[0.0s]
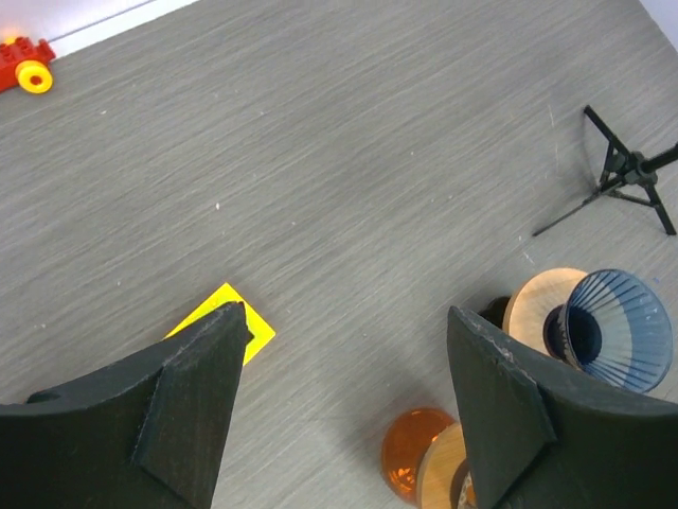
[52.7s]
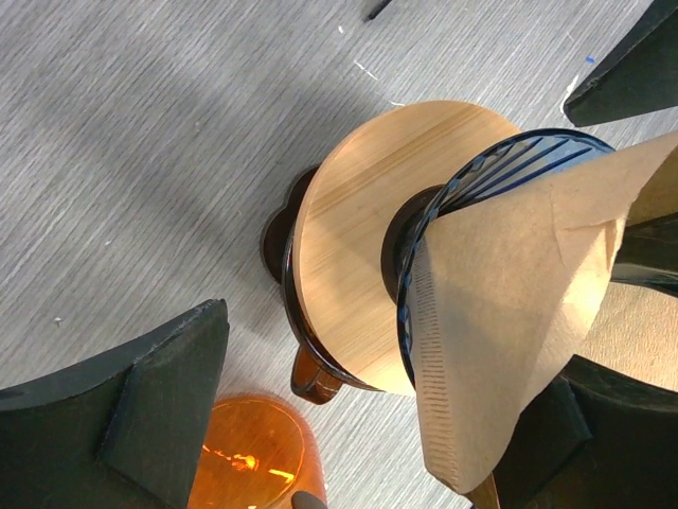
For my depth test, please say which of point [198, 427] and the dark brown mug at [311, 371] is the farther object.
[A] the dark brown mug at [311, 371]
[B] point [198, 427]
A
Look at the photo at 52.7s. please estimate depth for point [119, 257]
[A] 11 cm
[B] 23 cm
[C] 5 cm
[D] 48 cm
B
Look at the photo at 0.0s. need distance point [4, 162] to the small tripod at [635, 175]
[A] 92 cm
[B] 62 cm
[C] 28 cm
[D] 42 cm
B
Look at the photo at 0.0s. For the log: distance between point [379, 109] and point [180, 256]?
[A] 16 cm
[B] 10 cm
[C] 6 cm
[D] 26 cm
D
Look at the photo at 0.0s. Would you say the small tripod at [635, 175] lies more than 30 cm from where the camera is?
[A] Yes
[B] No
A
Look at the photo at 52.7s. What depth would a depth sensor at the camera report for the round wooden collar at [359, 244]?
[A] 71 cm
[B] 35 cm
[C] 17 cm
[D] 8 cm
C
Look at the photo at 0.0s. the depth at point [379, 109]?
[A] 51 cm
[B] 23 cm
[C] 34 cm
A
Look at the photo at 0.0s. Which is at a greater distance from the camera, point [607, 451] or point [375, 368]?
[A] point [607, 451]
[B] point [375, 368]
B
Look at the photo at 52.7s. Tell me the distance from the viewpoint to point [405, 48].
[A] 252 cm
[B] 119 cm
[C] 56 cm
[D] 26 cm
D
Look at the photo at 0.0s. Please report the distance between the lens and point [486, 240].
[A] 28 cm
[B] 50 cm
B
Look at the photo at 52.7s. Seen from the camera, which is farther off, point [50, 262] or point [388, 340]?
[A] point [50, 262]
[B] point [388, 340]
A
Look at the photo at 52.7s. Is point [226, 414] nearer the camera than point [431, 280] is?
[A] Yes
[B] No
B
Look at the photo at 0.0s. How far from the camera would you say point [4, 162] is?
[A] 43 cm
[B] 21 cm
A
